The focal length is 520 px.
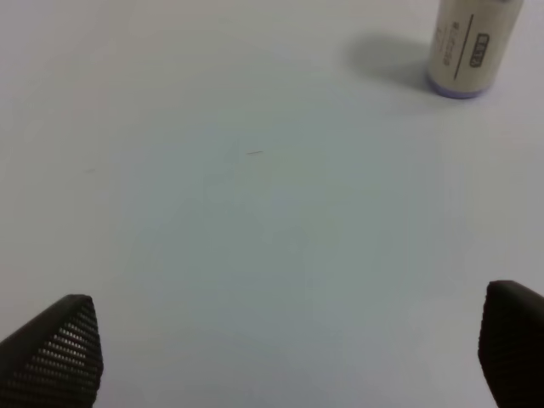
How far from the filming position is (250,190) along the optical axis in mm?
438

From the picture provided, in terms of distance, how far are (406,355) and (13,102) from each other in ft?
1.40

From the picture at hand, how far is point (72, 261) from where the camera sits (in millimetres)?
408

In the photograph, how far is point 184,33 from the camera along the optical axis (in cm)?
55.5

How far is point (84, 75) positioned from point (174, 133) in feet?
0.42

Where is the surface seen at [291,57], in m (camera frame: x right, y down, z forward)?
(0.017, -0.150, 0.528)

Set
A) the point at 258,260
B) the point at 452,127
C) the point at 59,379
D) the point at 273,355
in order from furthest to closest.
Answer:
the point at 452,127 → the point at 258,260 → the point at 273,355 → the point at 59,379

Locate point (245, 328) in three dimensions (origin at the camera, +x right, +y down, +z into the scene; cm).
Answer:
(-2.1, 8.8, 37.1)

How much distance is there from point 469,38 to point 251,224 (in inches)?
9.29

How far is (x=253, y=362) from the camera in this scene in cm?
35.8

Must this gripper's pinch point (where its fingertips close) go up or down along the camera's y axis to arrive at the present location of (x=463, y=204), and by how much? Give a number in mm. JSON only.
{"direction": "up", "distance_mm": 28}

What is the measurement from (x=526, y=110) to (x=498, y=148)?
5.5 centimetres

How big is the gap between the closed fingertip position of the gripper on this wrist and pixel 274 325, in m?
0.26

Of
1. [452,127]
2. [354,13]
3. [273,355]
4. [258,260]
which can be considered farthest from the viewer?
[354,13]

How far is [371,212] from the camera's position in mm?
421

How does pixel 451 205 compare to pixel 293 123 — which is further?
pixel 293 123

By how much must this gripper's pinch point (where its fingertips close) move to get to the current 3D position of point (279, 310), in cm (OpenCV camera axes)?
(0.0, 4.9, 25.8)

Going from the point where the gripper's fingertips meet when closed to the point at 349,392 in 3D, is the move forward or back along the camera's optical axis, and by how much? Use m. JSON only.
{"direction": "forward", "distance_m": 0.224}

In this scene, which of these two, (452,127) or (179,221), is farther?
(452,127)

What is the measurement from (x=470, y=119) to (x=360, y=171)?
0.12 meters

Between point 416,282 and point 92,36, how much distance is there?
420mm

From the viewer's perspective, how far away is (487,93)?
1.604 feet

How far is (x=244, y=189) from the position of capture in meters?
0.44

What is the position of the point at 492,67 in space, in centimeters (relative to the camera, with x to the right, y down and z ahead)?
(19.1, -12.1, 45.9)

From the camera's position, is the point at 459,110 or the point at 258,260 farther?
the point at 459,110

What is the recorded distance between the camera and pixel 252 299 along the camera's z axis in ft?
1.26

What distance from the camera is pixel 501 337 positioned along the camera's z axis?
0.11m
